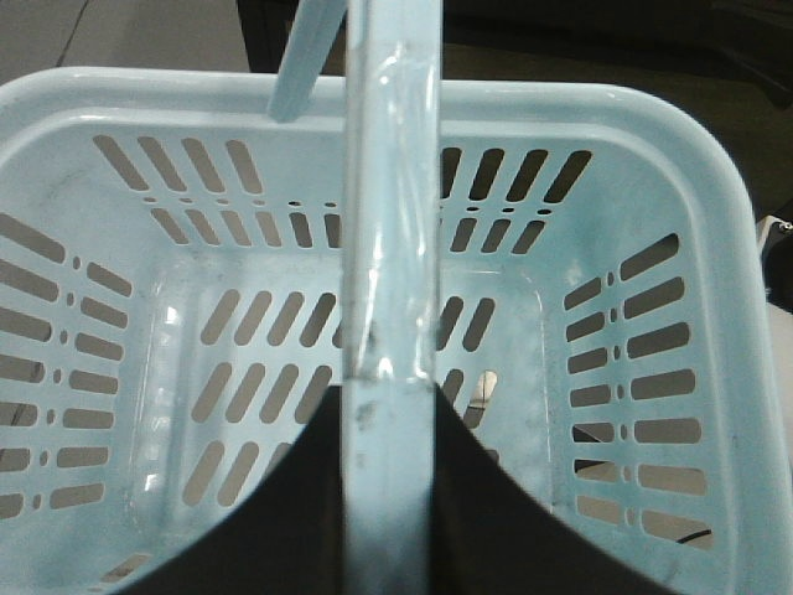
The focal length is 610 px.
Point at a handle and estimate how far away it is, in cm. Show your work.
Pixel: (390, 186)
Edge pixels: (343, 296), (437, 298)
Span in pixels = √((437 − 343)² + (298 − 296)²) = 94 px
Physical span ≈ 1.5 cm
Distance from the camera = focal length × physical span ÷ span in pixels = 610 × 1.5 ÷ 94 = 9.7 cm
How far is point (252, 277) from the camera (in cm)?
34.5
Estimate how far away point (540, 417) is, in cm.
32.4
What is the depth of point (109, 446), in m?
0.30
